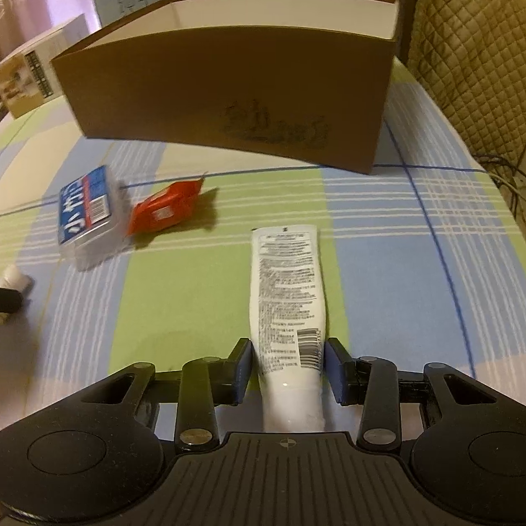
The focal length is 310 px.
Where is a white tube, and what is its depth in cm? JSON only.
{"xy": [287, 307], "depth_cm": 15.6}
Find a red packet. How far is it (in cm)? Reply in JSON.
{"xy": [173, 205], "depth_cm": 20.3}
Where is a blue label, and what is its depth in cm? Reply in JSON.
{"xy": [84, 199], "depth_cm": 20.6}
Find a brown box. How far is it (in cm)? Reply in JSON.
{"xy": [284, 71], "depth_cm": 18.5}
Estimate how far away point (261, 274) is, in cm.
18.0
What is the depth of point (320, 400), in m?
0.130
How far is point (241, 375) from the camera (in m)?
0.110
